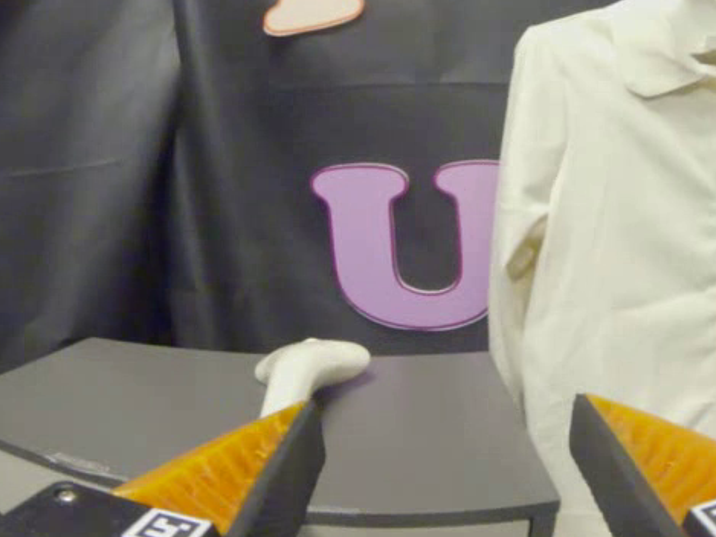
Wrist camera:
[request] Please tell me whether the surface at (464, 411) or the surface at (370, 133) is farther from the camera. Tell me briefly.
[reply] It's the surface at (370, 133).
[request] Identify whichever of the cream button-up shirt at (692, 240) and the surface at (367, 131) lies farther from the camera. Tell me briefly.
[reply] The farther one is the surface at (367, 131).
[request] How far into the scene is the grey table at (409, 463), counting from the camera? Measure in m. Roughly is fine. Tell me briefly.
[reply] I'd estimate 0.32 meters.
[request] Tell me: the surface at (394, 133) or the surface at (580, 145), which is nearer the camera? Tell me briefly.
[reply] The surface at (580, 145), it seems.
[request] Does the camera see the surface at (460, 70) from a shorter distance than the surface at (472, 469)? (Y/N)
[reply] N
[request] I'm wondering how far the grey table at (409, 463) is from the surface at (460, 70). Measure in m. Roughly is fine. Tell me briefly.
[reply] I get 0.61 meters.
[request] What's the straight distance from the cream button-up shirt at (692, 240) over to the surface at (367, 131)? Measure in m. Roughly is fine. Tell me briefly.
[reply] Around 0.50 meters.
